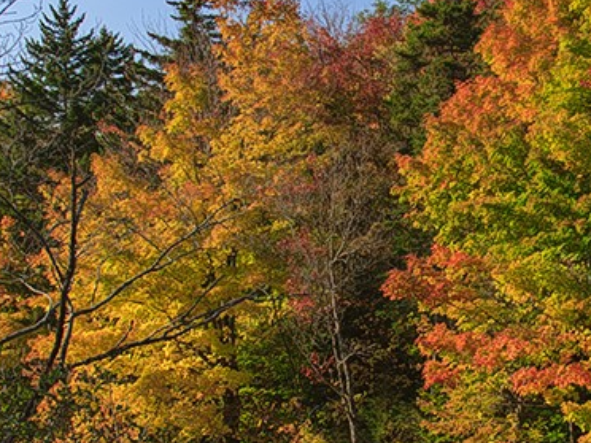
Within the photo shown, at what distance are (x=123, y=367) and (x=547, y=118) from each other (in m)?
9.54

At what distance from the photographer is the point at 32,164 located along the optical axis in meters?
5.51

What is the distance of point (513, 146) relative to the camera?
531 inches

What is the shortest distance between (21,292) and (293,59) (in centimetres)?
798

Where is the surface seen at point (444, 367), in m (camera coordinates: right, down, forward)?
(2.53, 2.49, 14.32)

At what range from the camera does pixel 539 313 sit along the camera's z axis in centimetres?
1335

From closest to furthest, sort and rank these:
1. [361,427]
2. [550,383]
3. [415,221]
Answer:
[550,383] → [415,221] → [361,427]

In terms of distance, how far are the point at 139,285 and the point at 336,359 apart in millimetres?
4775

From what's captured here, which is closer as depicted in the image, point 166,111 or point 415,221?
point 415,221

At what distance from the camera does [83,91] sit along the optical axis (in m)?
5.10

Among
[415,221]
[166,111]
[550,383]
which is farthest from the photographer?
[166,111]

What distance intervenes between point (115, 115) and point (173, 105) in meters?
4.69

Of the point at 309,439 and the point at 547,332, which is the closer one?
the point at 547,332

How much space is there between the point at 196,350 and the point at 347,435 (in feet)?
13.0

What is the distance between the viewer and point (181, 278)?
16646 mm

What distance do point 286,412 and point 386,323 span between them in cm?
360

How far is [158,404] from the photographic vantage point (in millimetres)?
16480

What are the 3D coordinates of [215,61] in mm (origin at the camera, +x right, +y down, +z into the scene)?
(-2055, -4200, 23420)

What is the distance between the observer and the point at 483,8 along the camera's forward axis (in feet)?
91.8

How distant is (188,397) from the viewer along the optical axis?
16.8m

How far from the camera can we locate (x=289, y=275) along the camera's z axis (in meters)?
17.7

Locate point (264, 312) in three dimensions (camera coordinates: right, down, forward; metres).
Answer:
(-0.63, 1.90, 18.09)

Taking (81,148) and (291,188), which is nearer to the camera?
(81,148)
